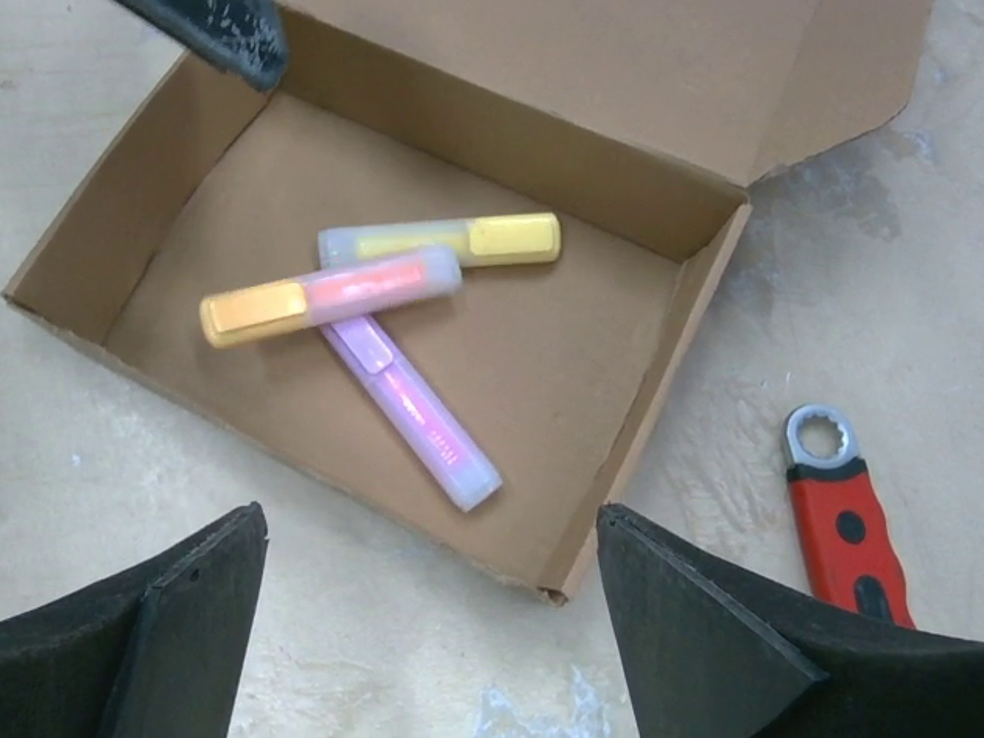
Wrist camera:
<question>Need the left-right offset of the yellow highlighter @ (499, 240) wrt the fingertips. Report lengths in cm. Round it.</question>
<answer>3 centimetres to the right</answer>
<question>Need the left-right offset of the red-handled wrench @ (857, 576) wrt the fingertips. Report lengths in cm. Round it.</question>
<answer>18 centimetres to the right</answer>
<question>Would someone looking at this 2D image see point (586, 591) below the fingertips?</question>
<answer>yes</answer>
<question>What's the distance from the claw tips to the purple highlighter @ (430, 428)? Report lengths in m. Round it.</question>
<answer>0.15 metres</answer>
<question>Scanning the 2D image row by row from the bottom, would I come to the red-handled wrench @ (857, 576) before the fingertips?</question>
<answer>yes</answer>
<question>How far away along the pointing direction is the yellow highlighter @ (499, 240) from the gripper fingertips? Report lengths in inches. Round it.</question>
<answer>8 inches</answer>
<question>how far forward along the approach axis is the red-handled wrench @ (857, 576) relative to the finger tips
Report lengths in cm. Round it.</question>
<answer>5 centimetres</answer>
